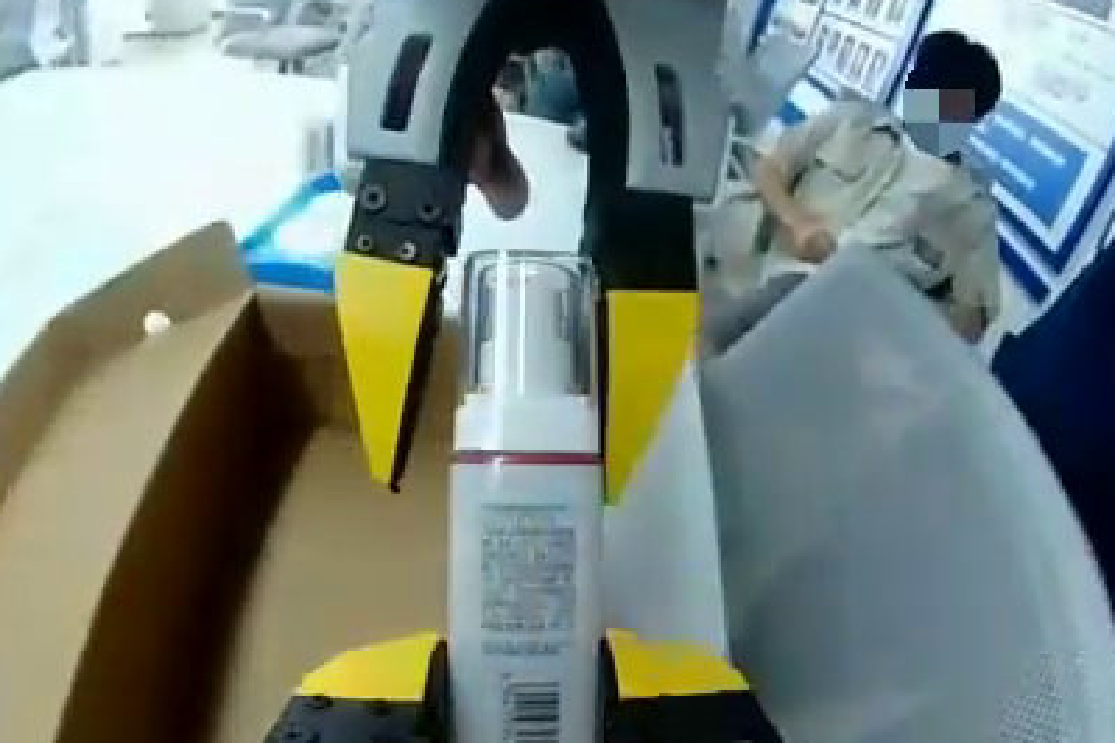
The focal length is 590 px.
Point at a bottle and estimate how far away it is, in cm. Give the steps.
Position in the image: (523, 551)
Endpoints: (448, 555), (599, 555)
Apparent size = 599 - 448 = 151 px
Real size ≈ 2.6 cm
Depth = focal length * real size / apparent size = 590 * 2.6 / 151 = 10.2 cm
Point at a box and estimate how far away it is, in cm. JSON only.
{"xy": [85, 551], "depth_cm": 15.1}
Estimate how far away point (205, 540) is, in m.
0.222
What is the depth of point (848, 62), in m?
2.267
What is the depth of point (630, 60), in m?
0.120
